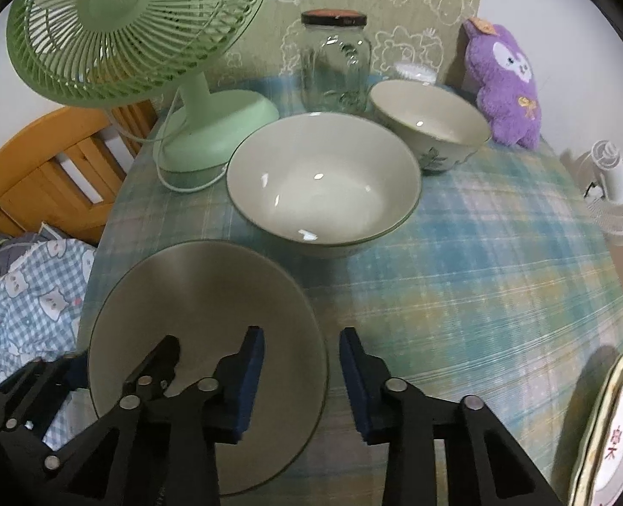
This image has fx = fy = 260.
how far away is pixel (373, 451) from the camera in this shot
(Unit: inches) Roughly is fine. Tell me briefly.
Pixel (373, 451) appears at a camera distance of 5in.

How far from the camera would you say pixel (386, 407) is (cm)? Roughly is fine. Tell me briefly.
In this image, the depth of pixel (386, 407) is roughly 7cm.

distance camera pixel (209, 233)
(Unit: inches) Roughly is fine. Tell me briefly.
Along the camera's viewing axis, pixel (209, 233) is 9in out.

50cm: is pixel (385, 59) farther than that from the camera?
no

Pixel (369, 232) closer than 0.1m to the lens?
no

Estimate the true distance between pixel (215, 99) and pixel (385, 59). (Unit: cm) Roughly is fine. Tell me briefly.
The distance separating pixel (215, 99) and pixel (385, 59) is roughly 27cm.

